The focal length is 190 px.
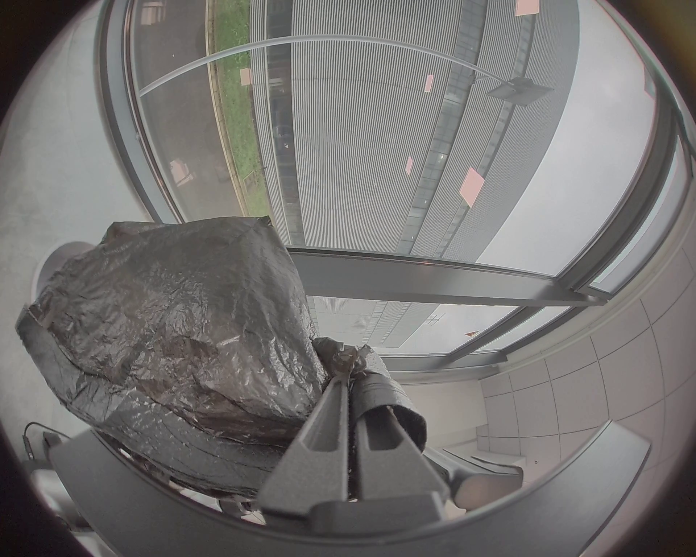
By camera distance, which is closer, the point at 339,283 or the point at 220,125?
the point at 220,125

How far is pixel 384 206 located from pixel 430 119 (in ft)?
0.889

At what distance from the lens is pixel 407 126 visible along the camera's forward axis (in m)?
0.356

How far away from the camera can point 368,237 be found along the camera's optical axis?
64.6 centimetres

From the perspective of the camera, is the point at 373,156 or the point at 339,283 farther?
the point at 339,283

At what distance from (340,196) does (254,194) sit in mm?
270

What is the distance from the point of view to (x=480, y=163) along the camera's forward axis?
41.0 centimetres

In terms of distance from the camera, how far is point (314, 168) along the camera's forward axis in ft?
1.496

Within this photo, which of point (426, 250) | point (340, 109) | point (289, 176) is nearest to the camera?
point (340, 109)

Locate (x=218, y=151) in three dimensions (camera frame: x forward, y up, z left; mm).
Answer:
(395, 358, 361)

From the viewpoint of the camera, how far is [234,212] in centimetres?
57.4

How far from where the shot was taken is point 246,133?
367 mm

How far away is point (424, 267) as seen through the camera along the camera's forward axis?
26.89 inches

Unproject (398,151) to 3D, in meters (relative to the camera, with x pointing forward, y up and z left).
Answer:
(0.408, 0.324, -0.128)

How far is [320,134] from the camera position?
38.2 centimetres

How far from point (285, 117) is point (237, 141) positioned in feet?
0.492

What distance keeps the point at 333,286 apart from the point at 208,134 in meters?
0.592

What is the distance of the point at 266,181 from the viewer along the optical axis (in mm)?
485

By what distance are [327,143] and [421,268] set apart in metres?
0.517

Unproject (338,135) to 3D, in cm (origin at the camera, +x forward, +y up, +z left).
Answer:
(38.3, 34.9, 2.2)

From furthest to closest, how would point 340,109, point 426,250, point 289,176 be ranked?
point 426,250 → point 289,176 → point 340,109

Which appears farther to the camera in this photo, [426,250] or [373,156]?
[426,250]

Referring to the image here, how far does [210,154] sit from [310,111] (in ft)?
1.018
